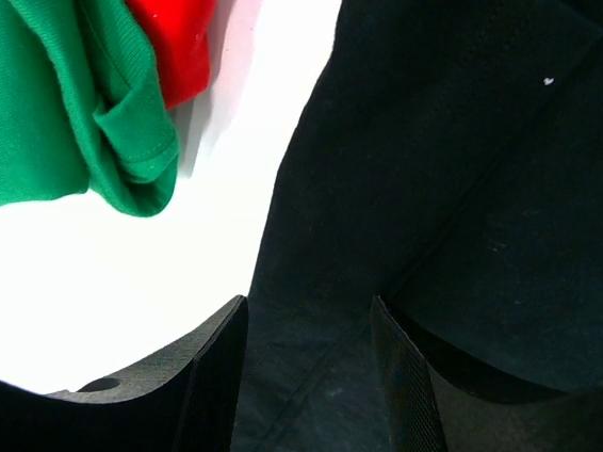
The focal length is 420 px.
Input: So, are my fingers currently left of the black cloth at (467,178)?
A) Yes
B) No
Output: A
Input: Will moving the gripper forward by 4 centimetres overshoot the green cloth at (71,116) at the fingertips?
A) Yes
B) No
Output: A
Input: Toward the black cloth at (467,178): must the green cloth at (71,116) shift left or right in the frame?
A) left
B) right
Output: B
